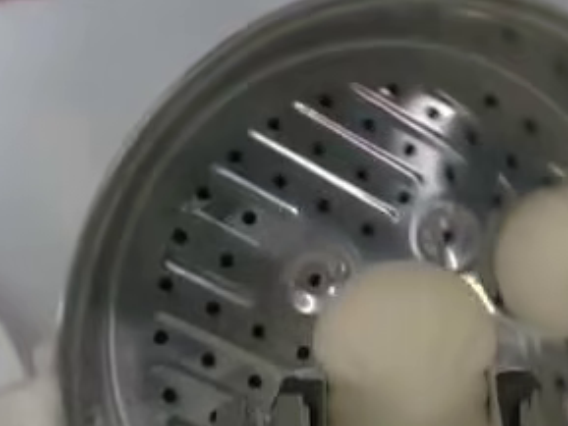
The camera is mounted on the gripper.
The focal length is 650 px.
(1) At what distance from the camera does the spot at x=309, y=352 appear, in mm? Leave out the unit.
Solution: 325
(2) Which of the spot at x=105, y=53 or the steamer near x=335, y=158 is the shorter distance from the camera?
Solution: steamer near x=335, y=158
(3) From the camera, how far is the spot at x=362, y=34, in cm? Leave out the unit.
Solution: 31.4
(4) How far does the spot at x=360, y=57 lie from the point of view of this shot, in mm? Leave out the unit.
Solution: 325
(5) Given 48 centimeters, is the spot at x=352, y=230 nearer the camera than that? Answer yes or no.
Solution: yes
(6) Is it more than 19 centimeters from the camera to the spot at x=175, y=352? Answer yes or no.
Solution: yes
